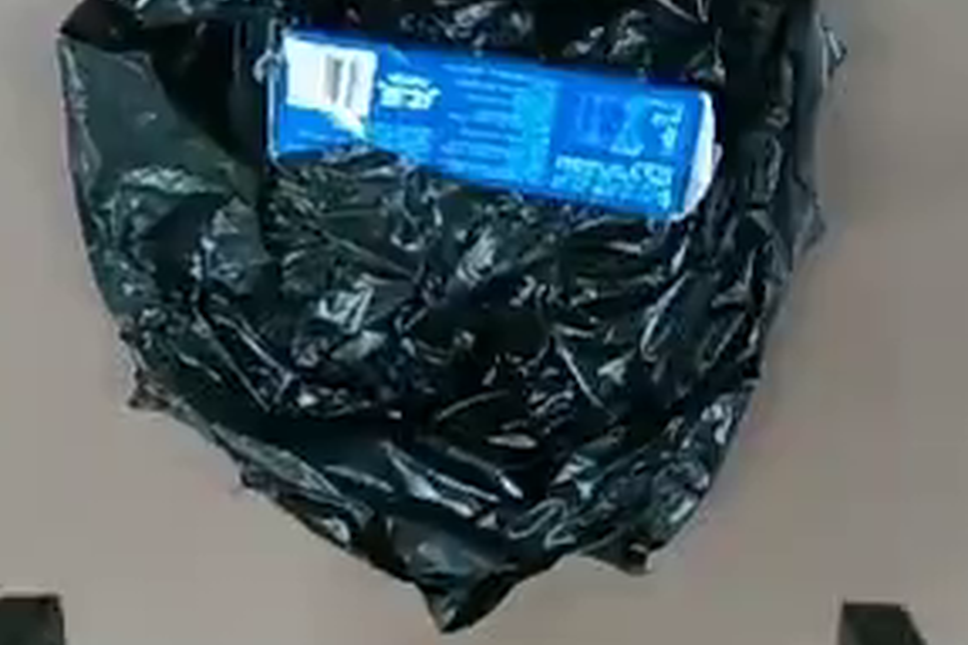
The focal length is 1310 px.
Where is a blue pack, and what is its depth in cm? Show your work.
Pixel: (494, 119)
Edges: (264, 83), (717, 159)
Apparent size = sqrt((717 - 264)**2 + (159 - 83)**2) = 459 px
Physical size ~ 18.9 cm
Depth = focal length * physical size / apparent size = 1310 * 18.9 / 459 = 53.9 cm
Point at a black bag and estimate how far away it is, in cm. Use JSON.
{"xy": [426, 383], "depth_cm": 63.1}
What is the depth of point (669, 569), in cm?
67.3
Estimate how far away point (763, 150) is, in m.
0.568
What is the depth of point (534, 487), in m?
0.606
